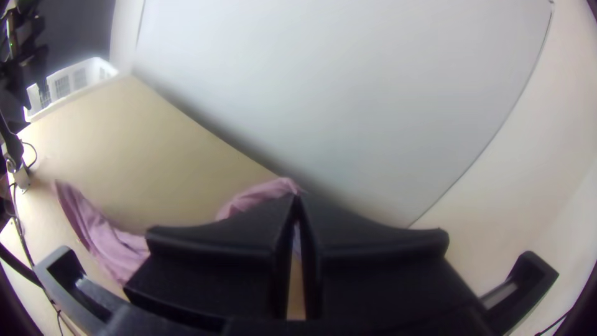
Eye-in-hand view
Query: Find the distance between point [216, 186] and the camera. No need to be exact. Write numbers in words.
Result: five hundred sixty-five millimetres
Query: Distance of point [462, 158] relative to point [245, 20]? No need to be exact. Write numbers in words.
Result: nine hundred eighty-three millimetres
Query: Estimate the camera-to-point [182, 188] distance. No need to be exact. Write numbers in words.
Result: five hundred six millimetres
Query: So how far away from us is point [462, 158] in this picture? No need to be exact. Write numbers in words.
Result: six hundred forty-seven millimetres
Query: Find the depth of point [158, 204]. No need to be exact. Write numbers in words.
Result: four hundred thirty-five millimetres
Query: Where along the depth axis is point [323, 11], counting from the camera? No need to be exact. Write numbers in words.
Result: six hundred one millimetres
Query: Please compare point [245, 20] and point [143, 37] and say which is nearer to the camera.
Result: point [245, 20]
